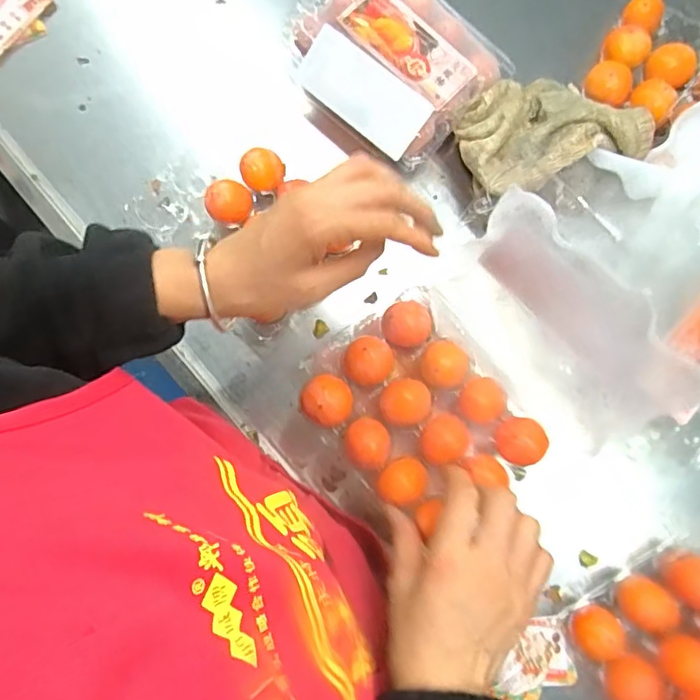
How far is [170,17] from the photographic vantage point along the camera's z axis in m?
0.611

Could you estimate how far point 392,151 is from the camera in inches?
21.45

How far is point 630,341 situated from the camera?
396 mm

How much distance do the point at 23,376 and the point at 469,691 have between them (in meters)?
0.296

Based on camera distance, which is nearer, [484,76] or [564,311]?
[564,311]

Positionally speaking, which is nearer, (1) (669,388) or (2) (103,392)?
(2) (103,392)

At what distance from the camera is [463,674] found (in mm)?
332

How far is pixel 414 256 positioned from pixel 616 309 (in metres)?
0.222

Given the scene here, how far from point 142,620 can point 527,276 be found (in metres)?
0.350

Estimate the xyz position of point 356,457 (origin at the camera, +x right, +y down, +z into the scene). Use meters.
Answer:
(0.005, 0.086, 0.448)

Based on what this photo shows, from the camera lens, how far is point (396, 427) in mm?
460

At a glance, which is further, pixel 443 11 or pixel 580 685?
pixel 443 11

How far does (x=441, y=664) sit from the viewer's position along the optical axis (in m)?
0.333

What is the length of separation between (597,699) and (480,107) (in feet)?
1.720

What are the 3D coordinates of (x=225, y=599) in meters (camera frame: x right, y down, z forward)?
(-0.047, 0.095, 0.213)

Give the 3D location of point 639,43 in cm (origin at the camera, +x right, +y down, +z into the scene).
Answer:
(28.8, -30.5, 55.9)

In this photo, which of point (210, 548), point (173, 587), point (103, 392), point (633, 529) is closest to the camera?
point (173, 587)

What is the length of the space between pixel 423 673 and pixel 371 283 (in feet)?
1.151

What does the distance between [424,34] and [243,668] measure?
0.559 meters

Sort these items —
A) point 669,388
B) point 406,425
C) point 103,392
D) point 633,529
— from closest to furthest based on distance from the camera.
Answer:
point 103,392
point 669,388
point 406,425
point 633,529

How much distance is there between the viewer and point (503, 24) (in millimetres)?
629

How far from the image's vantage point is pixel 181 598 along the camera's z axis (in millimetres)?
192

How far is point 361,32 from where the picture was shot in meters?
0.549
